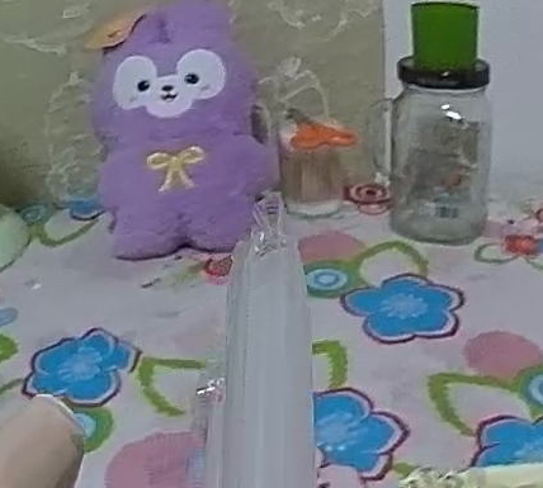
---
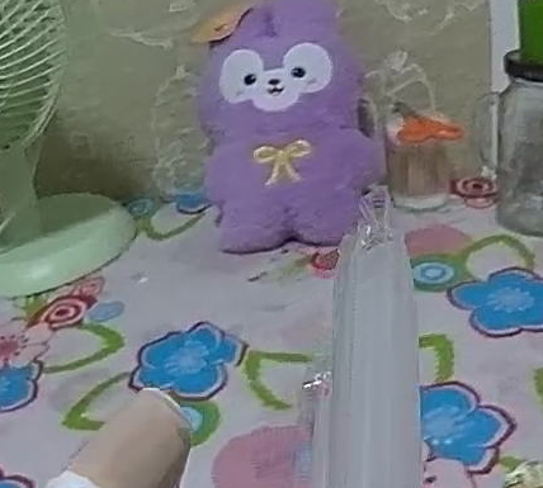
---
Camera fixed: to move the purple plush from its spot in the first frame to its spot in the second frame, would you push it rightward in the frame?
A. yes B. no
A
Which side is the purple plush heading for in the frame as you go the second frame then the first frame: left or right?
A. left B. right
A
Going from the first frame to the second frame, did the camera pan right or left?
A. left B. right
A
